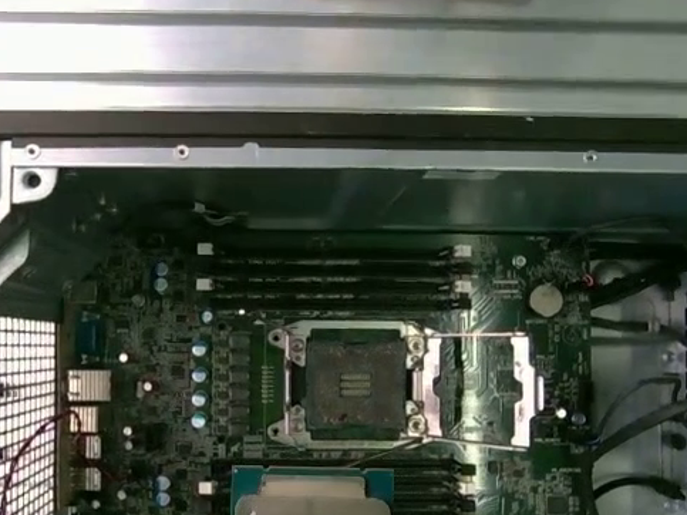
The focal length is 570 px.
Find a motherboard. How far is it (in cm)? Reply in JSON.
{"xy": [424, 357], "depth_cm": 32.9}
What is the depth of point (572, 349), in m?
0.338
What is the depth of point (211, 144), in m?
0.187
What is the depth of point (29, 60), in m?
0.356
